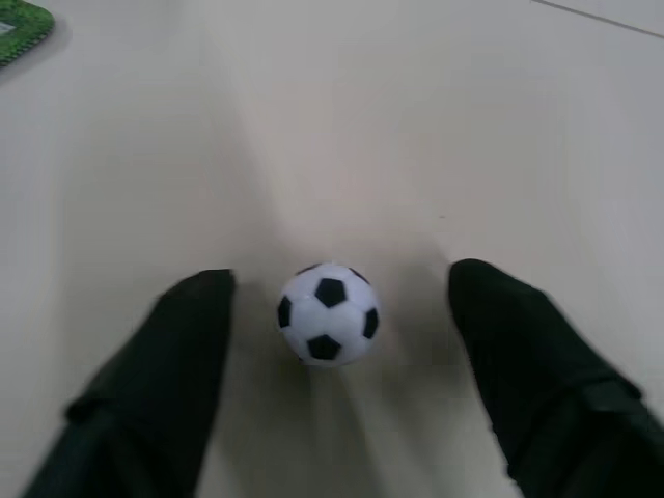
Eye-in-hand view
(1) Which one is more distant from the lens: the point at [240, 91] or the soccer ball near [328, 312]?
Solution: the point at [240, 91]
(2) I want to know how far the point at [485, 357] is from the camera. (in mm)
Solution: about 78 mm
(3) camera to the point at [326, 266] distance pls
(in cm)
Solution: about 8.8 cm
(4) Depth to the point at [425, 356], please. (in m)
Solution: about 0.098 m
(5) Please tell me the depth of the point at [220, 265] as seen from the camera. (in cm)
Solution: about 10.7 cm
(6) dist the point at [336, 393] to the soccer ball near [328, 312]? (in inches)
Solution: about 0.9 in
